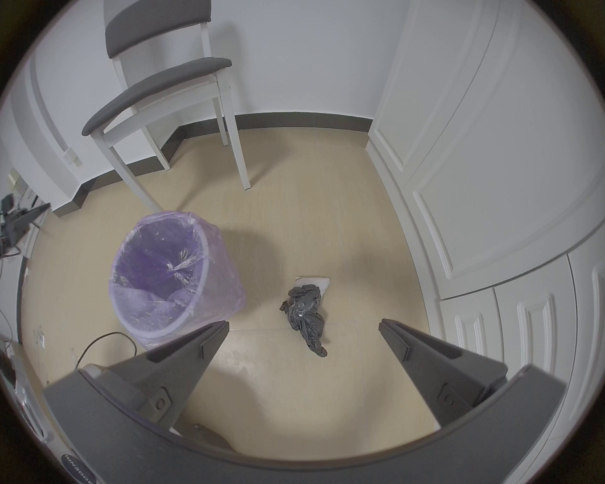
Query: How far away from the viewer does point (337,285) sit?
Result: Approximately 46.7 centimeters.
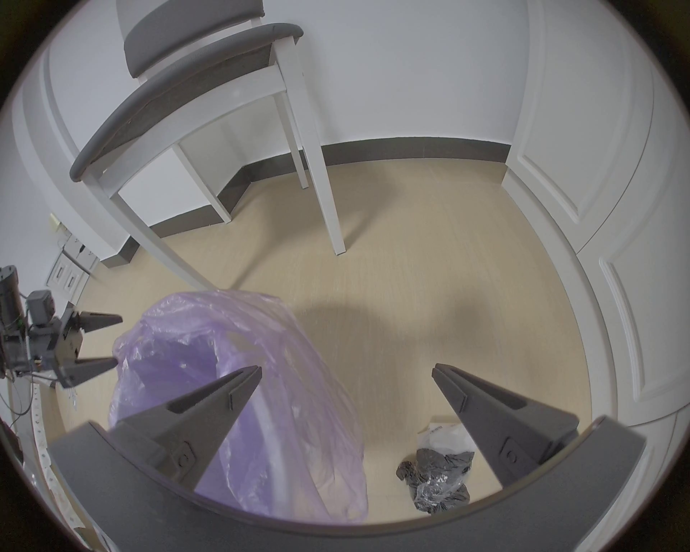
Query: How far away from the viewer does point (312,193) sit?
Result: Approximately 62.9 centimeters.
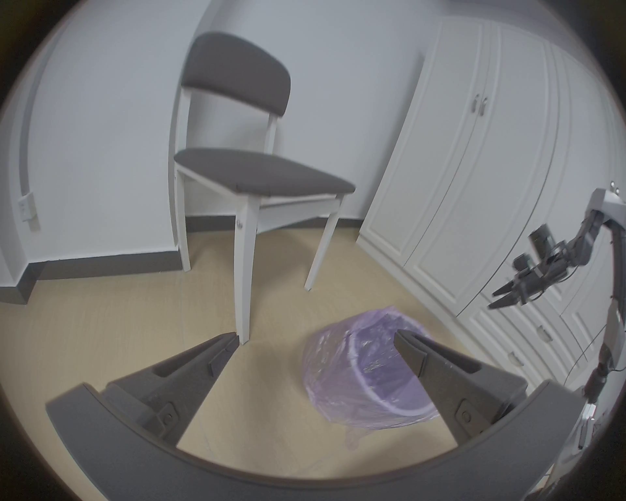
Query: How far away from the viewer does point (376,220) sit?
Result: Approximately 103.5 centimeters.
